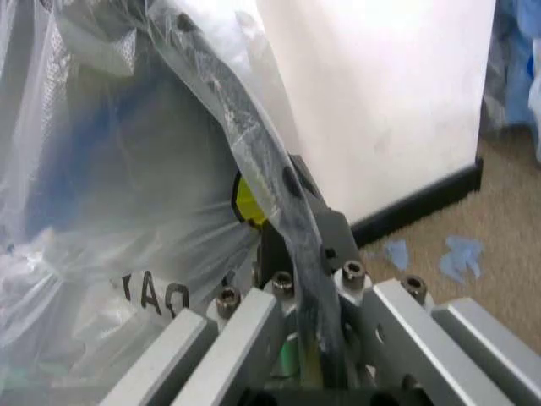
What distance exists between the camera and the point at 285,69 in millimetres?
360

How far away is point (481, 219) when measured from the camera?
48.5 centimetres

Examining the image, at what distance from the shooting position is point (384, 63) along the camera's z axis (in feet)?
1.266

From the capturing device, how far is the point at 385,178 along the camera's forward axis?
0.477m

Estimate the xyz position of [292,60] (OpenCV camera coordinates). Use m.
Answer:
(0.029, -0.142, 0.358)

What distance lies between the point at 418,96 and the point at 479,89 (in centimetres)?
11.3

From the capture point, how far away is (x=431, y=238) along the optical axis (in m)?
0.494

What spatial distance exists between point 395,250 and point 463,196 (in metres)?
0.159

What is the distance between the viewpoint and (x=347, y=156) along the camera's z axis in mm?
440

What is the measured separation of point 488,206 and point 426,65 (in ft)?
0.812

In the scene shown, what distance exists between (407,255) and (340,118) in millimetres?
231

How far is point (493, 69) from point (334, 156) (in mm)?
375

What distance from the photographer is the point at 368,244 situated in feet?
1.729

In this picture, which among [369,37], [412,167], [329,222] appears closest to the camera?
[329,222]

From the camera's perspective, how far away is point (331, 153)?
0.432m

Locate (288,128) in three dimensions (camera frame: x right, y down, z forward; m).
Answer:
(0.021, -0.066, 0.312)

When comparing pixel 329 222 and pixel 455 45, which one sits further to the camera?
pixel 455 45

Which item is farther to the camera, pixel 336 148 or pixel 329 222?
pixel 336 148

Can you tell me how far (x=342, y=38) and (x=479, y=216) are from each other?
35.7 centimetres

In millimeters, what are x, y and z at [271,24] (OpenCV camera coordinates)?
(2, -166, 334)

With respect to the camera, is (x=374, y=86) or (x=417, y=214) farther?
(x=417, y=214)

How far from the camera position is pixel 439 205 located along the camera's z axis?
51.9 cm

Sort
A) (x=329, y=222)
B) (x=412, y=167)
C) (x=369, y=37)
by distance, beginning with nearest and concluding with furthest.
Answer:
(x=329, y=222) → (x=369, y=37) → (x=412, y=167)
